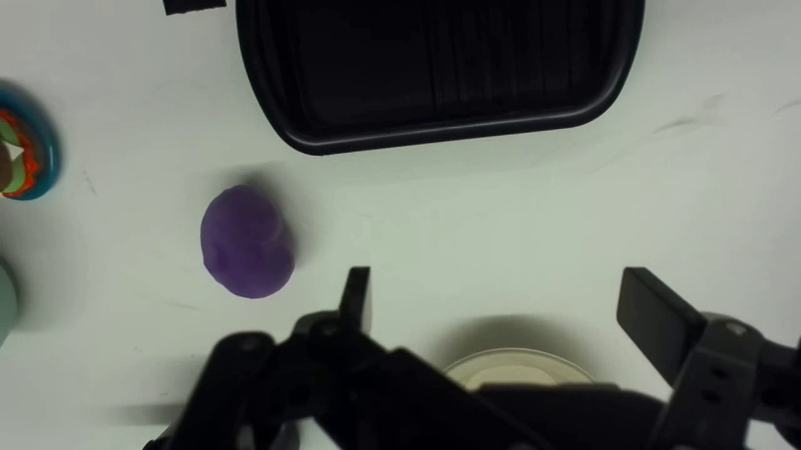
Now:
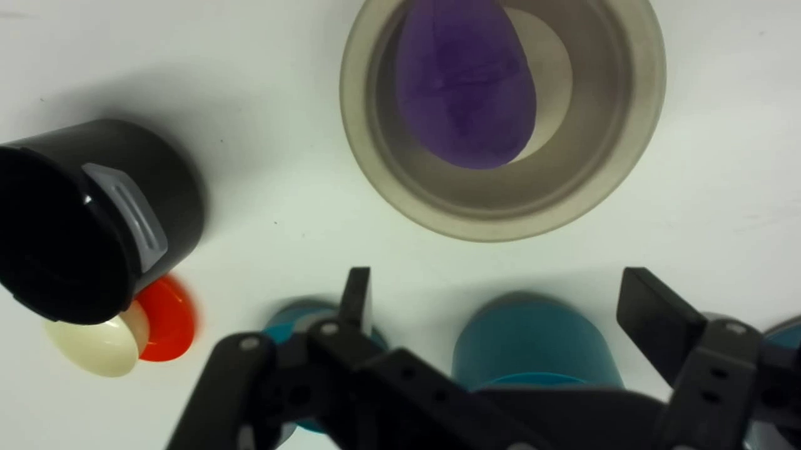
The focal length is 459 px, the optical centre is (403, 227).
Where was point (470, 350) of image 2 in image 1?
out of view
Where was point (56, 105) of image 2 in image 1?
[201, 360]
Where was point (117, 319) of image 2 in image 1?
out of view
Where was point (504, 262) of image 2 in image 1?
out of view
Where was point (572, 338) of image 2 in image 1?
out of view
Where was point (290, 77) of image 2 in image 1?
hidden
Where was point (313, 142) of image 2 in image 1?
hidden
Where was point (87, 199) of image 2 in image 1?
out of view
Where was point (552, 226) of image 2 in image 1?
out of view
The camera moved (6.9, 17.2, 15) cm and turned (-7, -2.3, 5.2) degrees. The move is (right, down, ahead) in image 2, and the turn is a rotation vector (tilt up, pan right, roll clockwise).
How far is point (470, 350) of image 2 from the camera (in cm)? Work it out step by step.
In image 1: out of view, so can't triangulate
Depth ≈ 30.3 cm
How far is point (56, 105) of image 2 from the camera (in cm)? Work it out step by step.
In image 1: (201, 360)
Lens distortion: small
With the camera's turn undone = (201, 360) rotated by (7, 2.3, -5.2) degrees = (238, 315)
Parallax in y = 315 − 105 = 210 px
Pixels from centre = 315 − 227 = 88 px
Depth = (focal length × move down − pixels from centre × move ahead) ÷ parallax = (459 × 17.2 − 88 × 15) ÷ 210 = (7894.8 − 1320) ÷ 210 = 6574.8 ÷ 210 = 31.3 cm
